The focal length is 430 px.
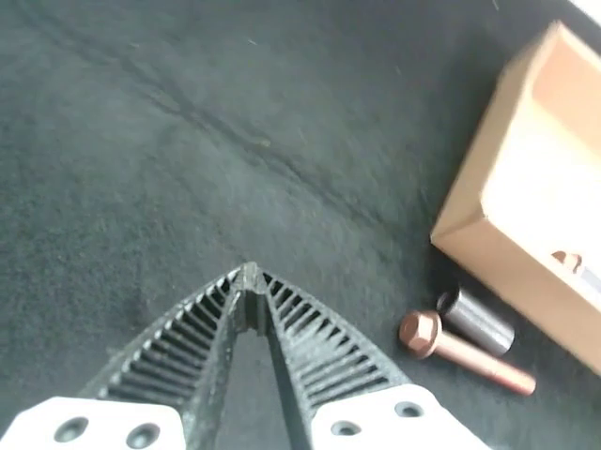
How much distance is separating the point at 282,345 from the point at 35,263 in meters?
0.104

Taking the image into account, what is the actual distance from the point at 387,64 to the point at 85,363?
8.62 inches

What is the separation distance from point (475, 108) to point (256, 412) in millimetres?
220

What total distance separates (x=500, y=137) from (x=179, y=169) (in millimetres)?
156

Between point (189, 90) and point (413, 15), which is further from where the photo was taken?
point (413, 15)

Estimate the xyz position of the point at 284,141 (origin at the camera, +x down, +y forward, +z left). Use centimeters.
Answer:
(-3.8, 20.8, 0.3)

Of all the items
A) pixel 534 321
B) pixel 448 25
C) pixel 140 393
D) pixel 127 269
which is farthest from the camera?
pixel 448 25

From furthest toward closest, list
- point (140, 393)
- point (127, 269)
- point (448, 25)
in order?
point (448, 25), point (127, 269), point (140, 393)

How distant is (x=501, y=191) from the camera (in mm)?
246

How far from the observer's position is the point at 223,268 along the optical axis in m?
0.173

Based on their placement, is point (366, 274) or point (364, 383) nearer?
point (364, 383)

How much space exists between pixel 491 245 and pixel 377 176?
63mm

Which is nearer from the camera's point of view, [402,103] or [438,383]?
[438,383]

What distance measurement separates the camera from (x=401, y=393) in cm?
7.9

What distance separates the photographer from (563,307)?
0.642 feet

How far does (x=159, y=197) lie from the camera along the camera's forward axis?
175 mm

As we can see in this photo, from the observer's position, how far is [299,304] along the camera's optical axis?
0.358 ft

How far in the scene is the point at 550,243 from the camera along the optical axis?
0.797ft

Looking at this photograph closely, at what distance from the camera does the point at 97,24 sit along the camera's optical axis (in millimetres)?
195

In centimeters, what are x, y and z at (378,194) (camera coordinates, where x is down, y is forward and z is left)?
(-1.2, 21.6, -4.5)

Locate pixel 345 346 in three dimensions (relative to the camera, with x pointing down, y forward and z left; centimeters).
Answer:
(2.8, 9.3, -1.2)

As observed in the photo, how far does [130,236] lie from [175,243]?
0.017 metres

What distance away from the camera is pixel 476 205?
0.615ft
